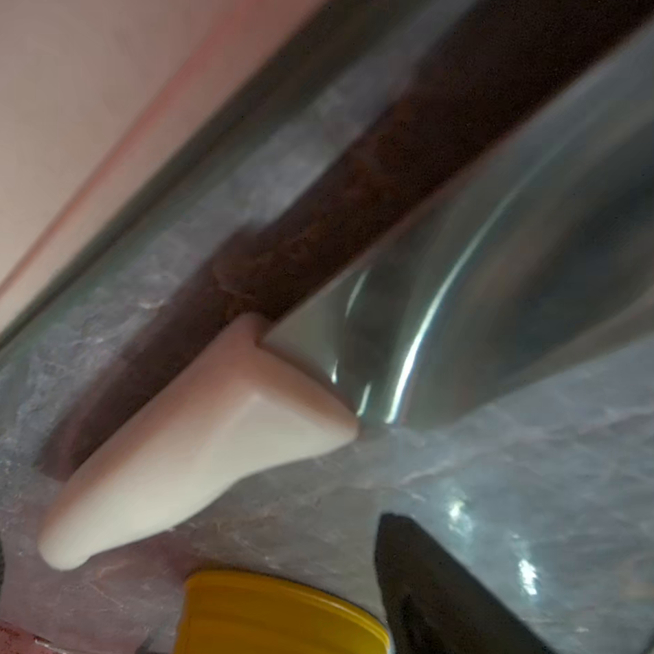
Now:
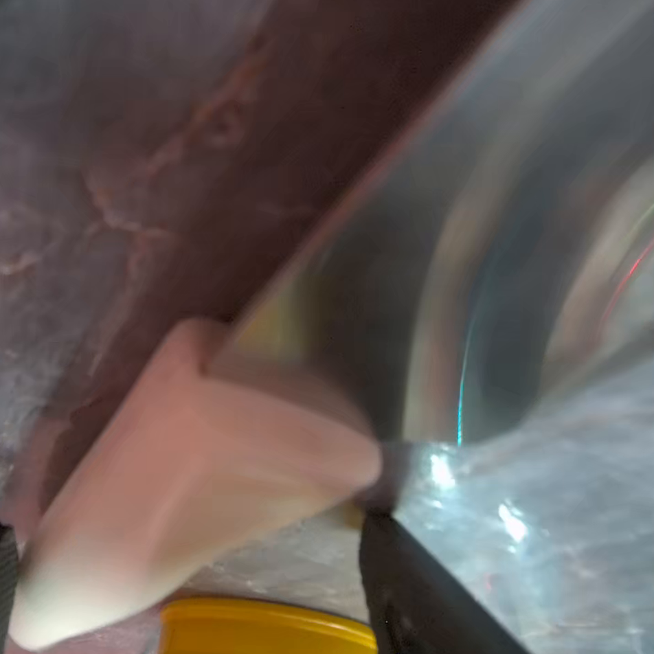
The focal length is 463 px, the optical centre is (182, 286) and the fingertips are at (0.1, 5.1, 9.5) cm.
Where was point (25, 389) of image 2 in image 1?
[132, 381]
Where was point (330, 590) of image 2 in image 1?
[333, 570]
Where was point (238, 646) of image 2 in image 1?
[252, 611]
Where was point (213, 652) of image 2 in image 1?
[231, 613]
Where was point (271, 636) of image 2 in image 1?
[280, 606]
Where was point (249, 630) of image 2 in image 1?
[262, 599]
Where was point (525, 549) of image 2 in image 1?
[485, 543]
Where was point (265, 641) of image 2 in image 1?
[275, 609]
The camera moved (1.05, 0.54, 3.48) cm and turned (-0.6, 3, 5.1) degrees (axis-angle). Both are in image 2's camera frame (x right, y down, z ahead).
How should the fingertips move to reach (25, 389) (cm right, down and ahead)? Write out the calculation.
In image 1: (132, 381)
Lens distortion: small
Without the rotation = (132, 381) rotated by (0.6, -3, -5.1) degrees = (116, 382)
Shift in x = 116 - 25 = 91 px
Pixels from centre = 116 - 182 = -66 px
Depth = (focal length · move right - pixels from centre · move ahead) / shift = (463 · 1.05 - (-66) · 3.48) / 91 = (486.15 - (-229.68)) / 91 = 715.83 / 91 = 7.9 cm
Right of the camera ≈ -2.7 cm
Down from the camera ≈ 1.6 cm
From the fingertips = (right, down, depth) - fingertips = (-2.7, 1.6, 7.9) - (0.1, 5.1, 9.5) = (-2.8, -3.5, -1.6) cm
Would closing now pinch that exact spot? no
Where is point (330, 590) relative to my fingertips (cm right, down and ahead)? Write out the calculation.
In image 1: (333, 570)
Lens distortion: small, but non-square pixels can throw off triangulation
Depth by eye ≈ 13.8 cm
Right of the camera ≈ 4.4 cm
Down from the camera ≈ 8.5 cm
From the fingertips = (right, down, depth) - fingertips = (4.4, 8.5, 13.8) - (0.1, 5.1, 9.5) = (4.3, 3.4, 4.3) cm
Would closing now pinch that exact spot? no
